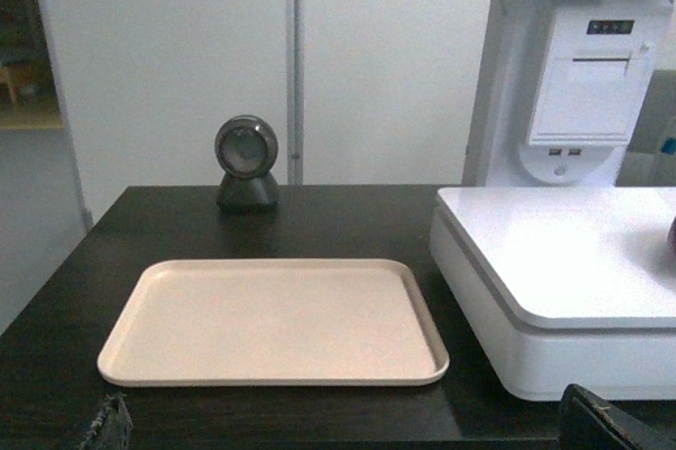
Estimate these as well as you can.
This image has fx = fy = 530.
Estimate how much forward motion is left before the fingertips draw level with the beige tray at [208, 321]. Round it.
About 37 centimeters
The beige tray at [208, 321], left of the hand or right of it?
Left
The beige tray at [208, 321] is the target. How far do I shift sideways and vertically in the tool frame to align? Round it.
Left by 9 centimeters, then down by 22 centimeters
